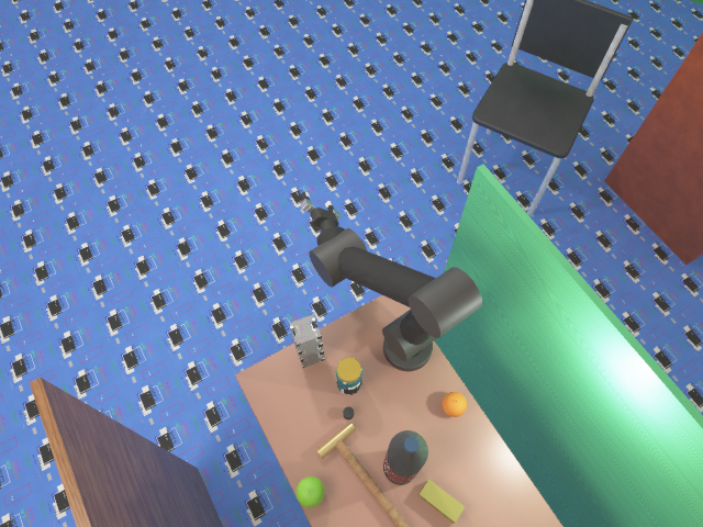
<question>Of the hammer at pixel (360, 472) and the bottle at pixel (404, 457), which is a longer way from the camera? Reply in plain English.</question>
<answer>Of the two, the hammer at pixel (360, 472) and the bottle at pixel (404, 457), the farther is the hammer.</answer>
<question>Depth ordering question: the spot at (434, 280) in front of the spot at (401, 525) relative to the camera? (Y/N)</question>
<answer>Y</answer>
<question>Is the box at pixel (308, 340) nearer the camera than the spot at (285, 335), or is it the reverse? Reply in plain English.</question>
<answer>When the box at pixel (308, 340) and the spot at (285, 335) are compared by distance to the camera, the closer is the box at pixel (308, 340).</answer>
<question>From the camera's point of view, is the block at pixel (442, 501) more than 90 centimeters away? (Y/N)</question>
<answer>Y</answer>
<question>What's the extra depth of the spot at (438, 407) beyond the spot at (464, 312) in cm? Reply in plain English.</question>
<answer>The distance from the camera to the spot at (438, 407) minus the distance to the spot at (464, 312) comes out to 36 centimeters.</answer>
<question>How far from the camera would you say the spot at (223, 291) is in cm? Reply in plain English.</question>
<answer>The depth of the spot at (223, 291) is 240 centimeters.</answer>
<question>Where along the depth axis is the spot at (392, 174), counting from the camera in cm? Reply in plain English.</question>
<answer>From the viewpoint of this photo, the spot at (392, 174) is 271 centimeters away.</answer>
